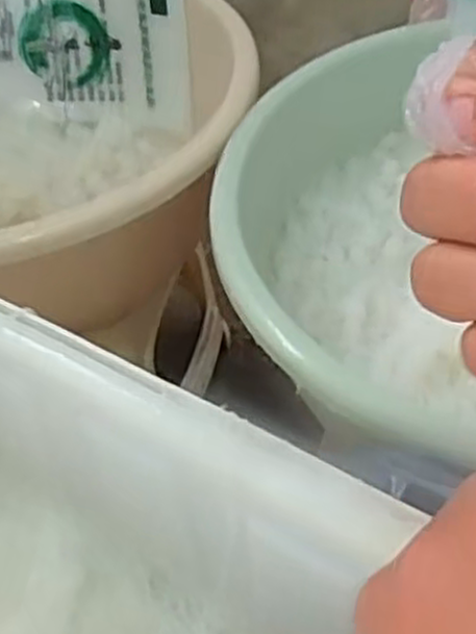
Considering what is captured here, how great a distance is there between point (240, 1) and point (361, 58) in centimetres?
115.8

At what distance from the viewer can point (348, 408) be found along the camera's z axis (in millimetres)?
488

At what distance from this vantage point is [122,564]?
56.0 centimetres

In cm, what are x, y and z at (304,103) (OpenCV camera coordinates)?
(5.8, -18.8, 73.5)

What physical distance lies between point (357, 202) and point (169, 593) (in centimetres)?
36.1

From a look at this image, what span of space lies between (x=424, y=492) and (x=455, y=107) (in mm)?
268

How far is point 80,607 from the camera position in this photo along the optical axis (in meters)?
0.542

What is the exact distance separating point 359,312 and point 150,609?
0.261 m

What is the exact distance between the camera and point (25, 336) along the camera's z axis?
18.71 inches

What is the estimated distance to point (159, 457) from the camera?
436mm

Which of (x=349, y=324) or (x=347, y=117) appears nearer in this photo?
(x=349, y=324)

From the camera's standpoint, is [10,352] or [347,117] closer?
[10,352]

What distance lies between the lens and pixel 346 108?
2.439 ft

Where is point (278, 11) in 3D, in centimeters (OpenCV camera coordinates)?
(8.5, -65.0, 178.1)

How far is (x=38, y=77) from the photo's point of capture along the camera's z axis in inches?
38.15

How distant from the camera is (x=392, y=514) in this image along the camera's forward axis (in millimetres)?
384

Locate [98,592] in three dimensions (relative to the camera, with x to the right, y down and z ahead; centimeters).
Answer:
(-9.4, 18.6, 54.9)

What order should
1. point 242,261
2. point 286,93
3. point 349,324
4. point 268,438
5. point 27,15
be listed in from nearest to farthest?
point 268,438 → point 242,261 → point 349,324 → point 286,93 → point 27,15

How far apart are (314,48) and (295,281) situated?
1.274 m

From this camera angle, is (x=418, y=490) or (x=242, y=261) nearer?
(x=418, y=490)

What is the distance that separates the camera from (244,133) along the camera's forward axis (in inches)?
28.48

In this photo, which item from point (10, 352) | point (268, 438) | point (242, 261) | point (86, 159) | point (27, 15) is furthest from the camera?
point (27, 15)

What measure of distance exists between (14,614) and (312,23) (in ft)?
5.013
